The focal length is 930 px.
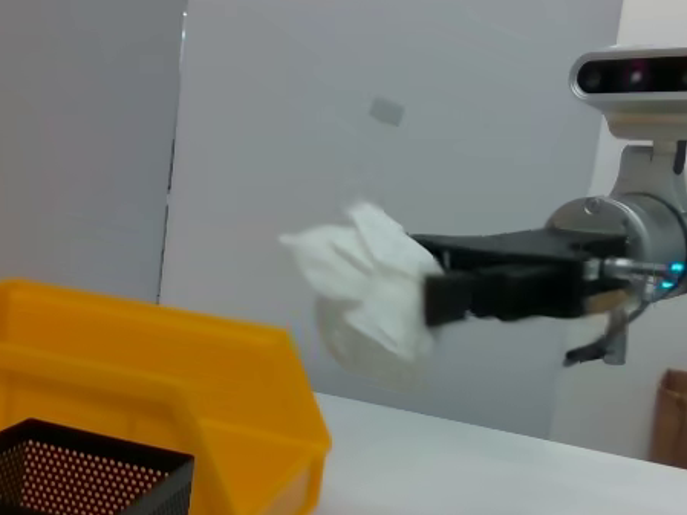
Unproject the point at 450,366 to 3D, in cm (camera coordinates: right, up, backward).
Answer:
(10.6, -10.7, -91.7)

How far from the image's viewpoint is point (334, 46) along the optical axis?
87.9cm

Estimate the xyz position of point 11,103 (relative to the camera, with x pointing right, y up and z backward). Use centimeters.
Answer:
(-22.7, 10.6, -64.1)

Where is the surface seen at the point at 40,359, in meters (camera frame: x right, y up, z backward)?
(-0.135, -0.046, -0.413)

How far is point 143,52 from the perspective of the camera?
0.809m

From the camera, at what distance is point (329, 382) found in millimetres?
921

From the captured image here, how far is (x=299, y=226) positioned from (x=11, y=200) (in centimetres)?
31.2

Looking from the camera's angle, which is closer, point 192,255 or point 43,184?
point 43,184

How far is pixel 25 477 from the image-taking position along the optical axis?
1.185 ft

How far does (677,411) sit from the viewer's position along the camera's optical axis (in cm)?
254.8

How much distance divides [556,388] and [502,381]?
0.053m

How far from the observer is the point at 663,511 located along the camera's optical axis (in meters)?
0.662

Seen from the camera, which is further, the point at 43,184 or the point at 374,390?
the point at 374,390

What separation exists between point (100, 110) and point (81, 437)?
1.486ft

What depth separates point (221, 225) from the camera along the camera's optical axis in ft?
2.962

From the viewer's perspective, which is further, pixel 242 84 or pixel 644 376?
pixel 644 376

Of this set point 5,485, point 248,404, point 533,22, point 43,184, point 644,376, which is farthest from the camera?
point 644,376

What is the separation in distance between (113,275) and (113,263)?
11 millimetres

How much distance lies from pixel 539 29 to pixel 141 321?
1.670 feet

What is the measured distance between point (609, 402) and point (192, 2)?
86.70 inches

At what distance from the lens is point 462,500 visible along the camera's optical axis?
630 mm

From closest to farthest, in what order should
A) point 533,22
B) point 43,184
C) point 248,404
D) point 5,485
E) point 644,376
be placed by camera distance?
point 5,485 < point 248,404 < point 43,184 < point 533,22 < point 644,376

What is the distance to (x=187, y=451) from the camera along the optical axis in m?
0.399
